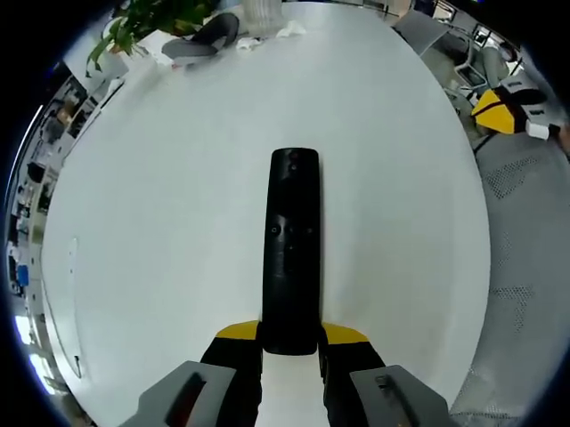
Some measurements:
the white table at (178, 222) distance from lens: 0.145 m
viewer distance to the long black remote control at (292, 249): 0.115 m
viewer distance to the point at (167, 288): 0.132 m
